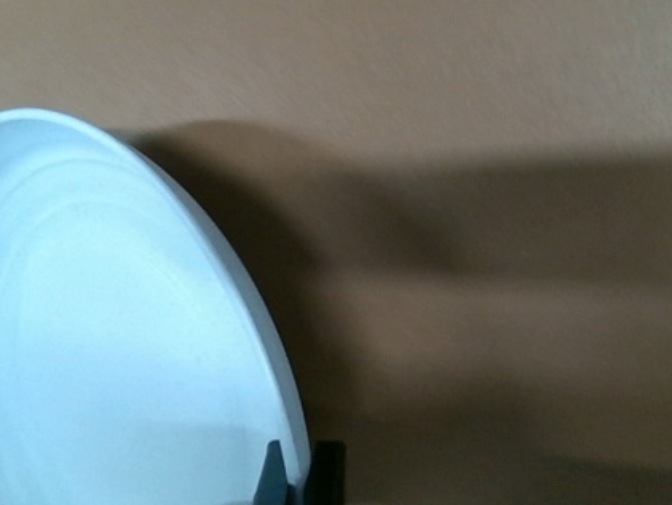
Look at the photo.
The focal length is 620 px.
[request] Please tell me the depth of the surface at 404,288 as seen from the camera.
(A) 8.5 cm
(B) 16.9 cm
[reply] (B)
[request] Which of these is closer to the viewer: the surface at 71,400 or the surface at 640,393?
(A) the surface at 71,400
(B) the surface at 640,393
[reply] (B)
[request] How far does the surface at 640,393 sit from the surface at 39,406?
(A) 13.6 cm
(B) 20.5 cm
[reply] (B)
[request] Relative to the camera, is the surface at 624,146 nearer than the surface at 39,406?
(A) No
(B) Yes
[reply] (B)
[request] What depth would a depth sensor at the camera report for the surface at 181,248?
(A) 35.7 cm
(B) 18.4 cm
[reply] (B)
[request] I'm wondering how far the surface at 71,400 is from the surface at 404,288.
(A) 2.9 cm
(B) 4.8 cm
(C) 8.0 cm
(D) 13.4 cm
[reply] (D)
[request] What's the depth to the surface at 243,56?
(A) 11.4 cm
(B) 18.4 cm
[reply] (B)
